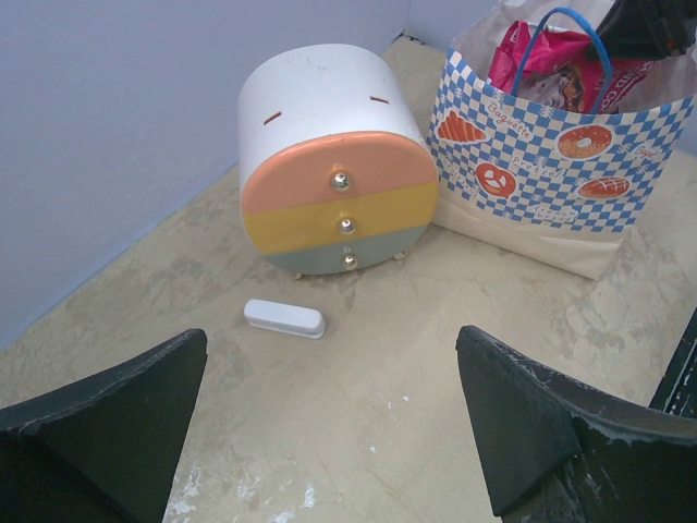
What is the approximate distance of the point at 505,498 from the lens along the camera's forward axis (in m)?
0.104

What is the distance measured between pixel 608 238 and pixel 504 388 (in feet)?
1.656

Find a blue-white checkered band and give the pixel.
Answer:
[545, 186]

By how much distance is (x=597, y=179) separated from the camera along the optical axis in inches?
17.28

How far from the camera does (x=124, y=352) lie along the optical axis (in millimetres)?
573

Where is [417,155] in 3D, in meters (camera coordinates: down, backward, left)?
(-0.115, -0.442, -0.066)

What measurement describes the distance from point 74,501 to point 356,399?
0.469 meters

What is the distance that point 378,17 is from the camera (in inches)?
34.26

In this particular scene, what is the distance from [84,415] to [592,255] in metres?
0.596

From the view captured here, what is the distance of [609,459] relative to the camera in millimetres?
63

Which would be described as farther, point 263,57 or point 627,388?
point 263,57

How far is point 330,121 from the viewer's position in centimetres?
41.7

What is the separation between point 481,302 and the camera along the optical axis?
585 millimetres

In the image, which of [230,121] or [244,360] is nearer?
[244,360]

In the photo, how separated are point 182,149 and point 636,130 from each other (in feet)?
1.988

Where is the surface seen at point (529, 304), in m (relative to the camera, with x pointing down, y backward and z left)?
(0.054, -0.581, -0.242)

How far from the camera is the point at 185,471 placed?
491 millimetres

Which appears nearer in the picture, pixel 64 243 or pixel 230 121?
pixel 64 243
